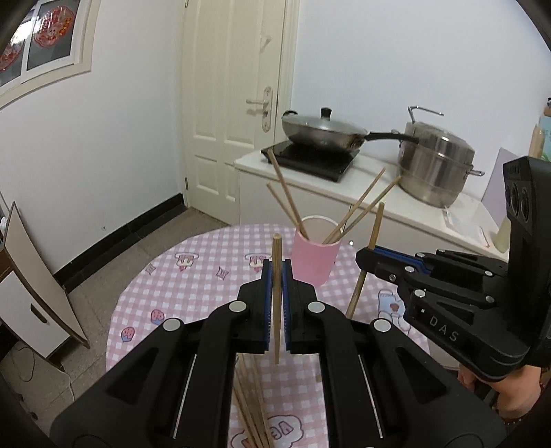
* **the spot at pixel (174, 165) minus the round counter @ (193, 276) depth (inches):** 48
* **the spot at pixel (273, 63) minus the spot at pixel (363, 265) depth (inches):** 29
* **the spot at pixel (309, 35) minus the lidded wok @ (324, 133) depth (inches):** 5
